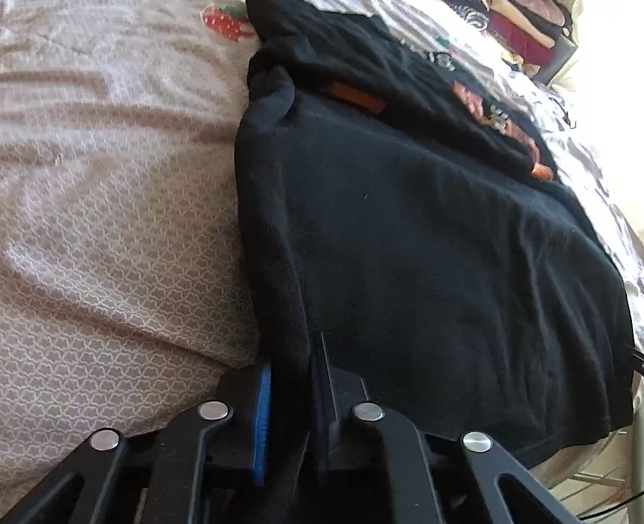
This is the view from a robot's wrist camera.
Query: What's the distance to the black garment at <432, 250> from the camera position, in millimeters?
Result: The black garment at <432, 250> sits about 175 millimeters away.
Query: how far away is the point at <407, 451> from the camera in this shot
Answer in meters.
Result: Its depth is about 0.063 meters.
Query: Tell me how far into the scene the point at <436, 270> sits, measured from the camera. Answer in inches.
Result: About 6.7 inches from the camera.
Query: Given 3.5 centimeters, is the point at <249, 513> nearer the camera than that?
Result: no
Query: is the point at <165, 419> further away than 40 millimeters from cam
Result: yes
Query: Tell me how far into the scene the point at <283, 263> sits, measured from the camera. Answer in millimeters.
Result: I'd say 113 millimeters.
